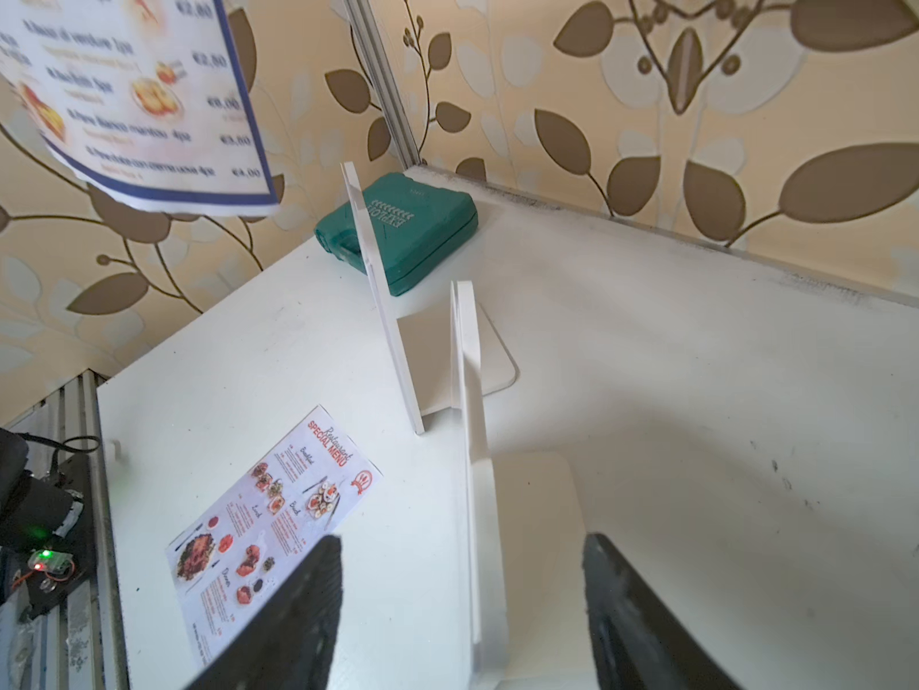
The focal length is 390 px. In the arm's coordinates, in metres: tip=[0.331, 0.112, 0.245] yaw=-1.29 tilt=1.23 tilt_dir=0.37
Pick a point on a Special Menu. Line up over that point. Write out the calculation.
Special Menu: pixel (274, 525)
Going straight down, the gripper lands at: (490, 594)
Error right in the picture ≈ -0.262 m
Error up in the picture ≈ 0.109 m
Picture right, in the arm's axes = (cos(yaw), sin(yaw)) = (cos(-1.29), sin(-1.29)) = (0.277, -0.961)
Picture up, in the arm's axes = (-sin(yaw), cos(yaw)) = (0.961, 0.277)
Move = error right × picture right + error up × picture up = -0.262 × (0.277, -0.961) + 0.109 × (0.961, 0.277) = (0.032, 0.282) m
Goal = tip + move = (0.331, 0.112) + (0.032, 0.282) = (0.363, 0.394) m
Length of the move = √(0.032² + 0.282²) = 0.284 m
Already lined up (within 0.02 m)? 0.284 ≥ 0.02, so no
